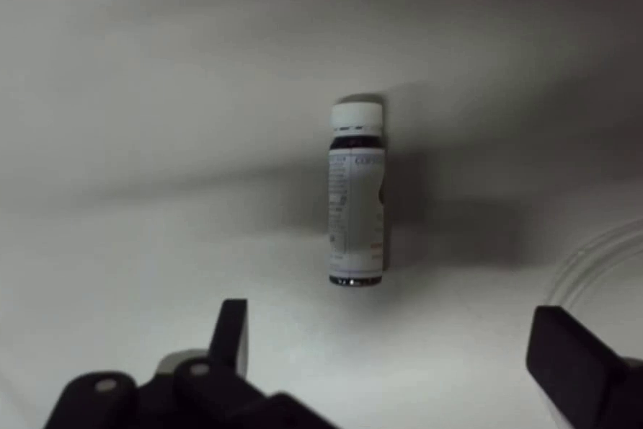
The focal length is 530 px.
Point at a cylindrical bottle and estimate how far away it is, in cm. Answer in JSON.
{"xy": [357, 209], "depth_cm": 23.6}
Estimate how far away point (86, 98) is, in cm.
25.9
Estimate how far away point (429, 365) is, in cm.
25.5
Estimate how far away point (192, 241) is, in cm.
26.3
